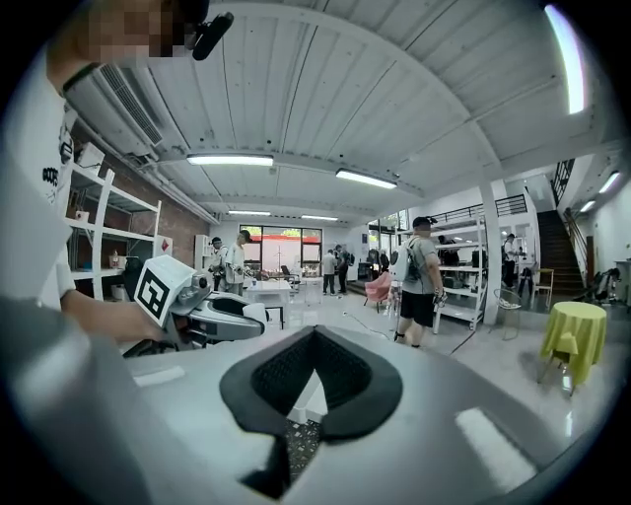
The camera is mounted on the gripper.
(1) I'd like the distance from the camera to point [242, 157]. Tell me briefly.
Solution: Looks like 1.58 m.
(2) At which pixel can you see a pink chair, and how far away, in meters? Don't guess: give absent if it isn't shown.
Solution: [380, 287], 3.11 m
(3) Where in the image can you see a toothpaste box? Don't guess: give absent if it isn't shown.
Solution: absent
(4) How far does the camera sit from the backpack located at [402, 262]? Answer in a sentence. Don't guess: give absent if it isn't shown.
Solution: I'd estimate 1.48 m.
